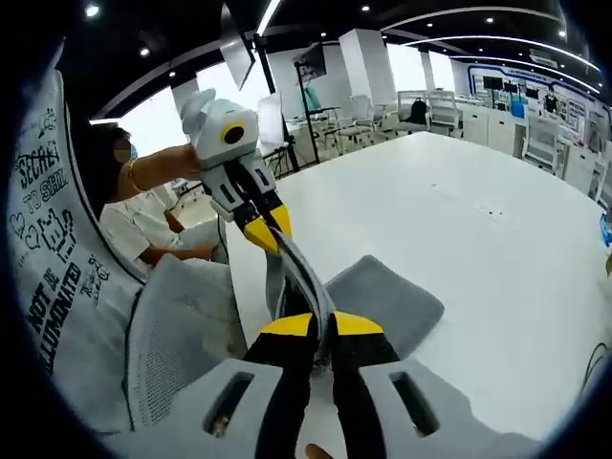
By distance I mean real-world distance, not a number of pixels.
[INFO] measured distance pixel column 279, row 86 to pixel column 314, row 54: 125 inches.
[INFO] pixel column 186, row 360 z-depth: 8 inches.
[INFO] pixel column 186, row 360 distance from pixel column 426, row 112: 123 inches.
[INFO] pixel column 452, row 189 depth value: 19 inches.
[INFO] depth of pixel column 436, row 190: 20 inches.
